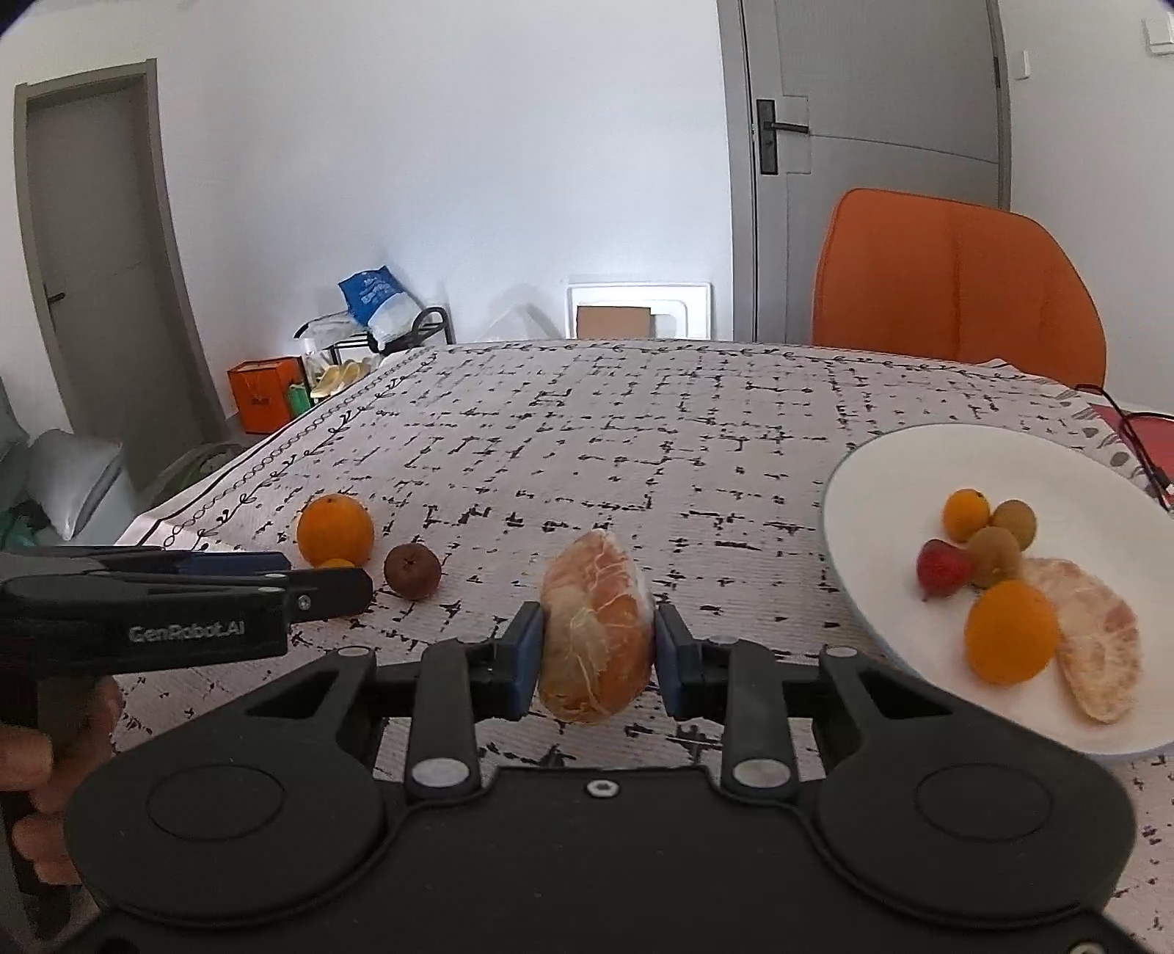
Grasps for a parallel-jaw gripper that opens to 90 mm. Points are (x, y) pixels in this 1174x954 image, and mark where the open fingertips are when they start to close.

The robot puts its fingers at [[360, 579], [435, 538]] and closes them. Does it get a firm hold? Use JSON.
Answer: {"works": false, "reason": "slips"}

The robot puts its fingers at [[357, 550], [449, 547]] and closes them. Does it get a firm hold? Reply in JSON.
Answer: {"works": false, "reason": "misses"}

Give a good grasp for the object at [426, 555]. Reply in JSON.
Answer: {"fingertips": [[373, 598], [453, 554]]}

